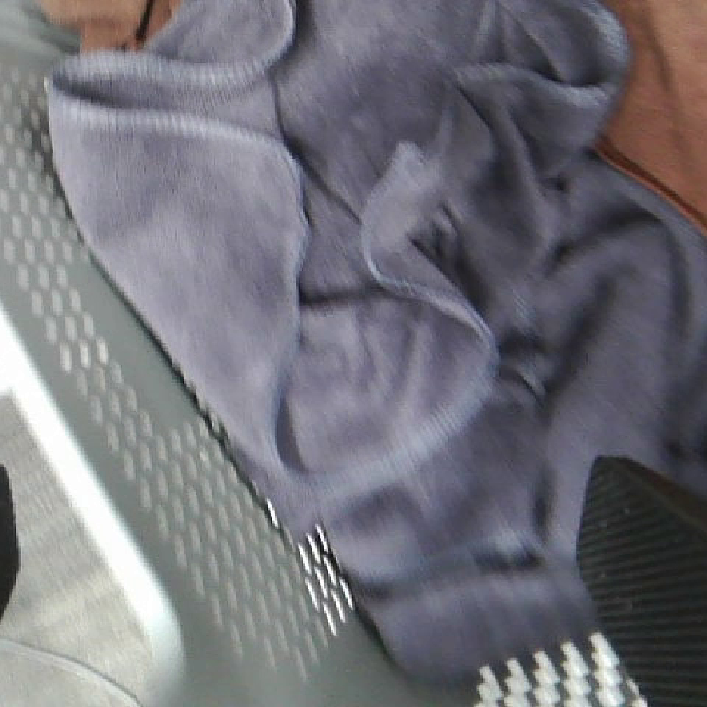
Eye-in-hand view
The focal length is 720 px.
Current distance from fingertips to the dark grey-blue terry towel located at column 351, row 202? 7.7 in in a straight line.
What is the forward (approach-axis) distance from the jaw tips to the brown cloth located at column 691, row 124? 5.6 in forward.
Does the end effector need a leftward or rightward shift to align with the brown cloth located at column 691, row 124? My answer: right.
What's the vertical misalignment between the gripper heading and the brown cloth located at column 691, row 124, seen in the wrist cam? Move 1.9 in up.
